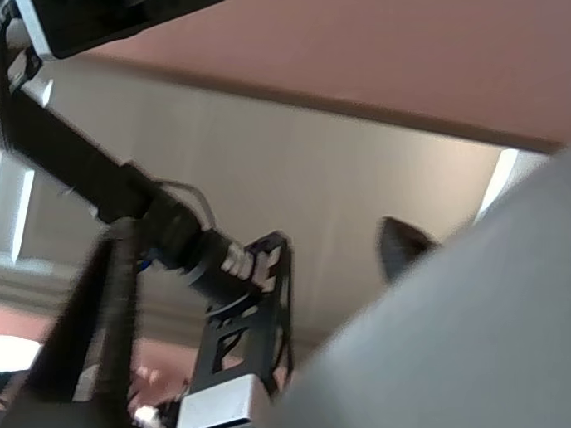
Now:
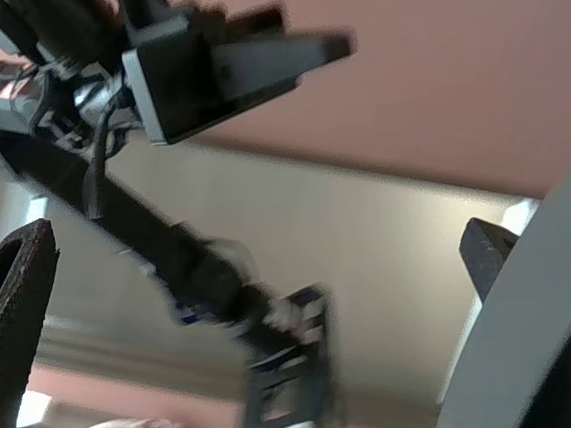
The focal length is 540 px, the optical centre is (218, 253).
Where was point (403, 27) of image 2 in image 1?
out of view
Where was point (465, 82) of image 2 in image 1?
[458, 8]
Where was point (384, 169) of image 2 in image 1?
[371, 109]
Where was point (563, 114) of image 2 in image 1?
[570, 46]
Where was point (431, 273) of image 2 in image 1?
[435, 224]
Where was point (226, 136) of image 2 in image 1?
[200, 72]
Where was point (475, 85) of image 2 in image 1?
[470, 12]
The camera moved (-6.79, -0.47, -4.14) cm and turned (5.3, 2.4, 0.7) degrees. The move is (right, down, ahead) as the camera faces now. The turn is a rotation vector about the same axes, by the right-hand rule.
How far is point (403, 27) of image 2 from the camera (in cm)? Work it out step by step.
Match in image 1: out of view, so can't triangulate
Estimated depth ≈ 61.4 cm
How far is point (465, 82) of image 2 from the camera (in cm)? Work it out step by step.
Match in image 1: (458, 8)
Lens distortion: small
Without the rotation = (458, 8) rotated by (-5.3, -2.4, -0.7) degrees = (421, 67)
Shift in x = 421 - 465 = -44 px
Pixels from centre = 421 - 218 = 203 px
Depth = (focal length * move right - pixels from centre * move ahead) / shift = (540 * (-6.79) - 203 * (-4.14)) / (-44) = (-3666.6 - (-840.42)) / (-44) = -2826.18 / (-44) = 64.2 cm
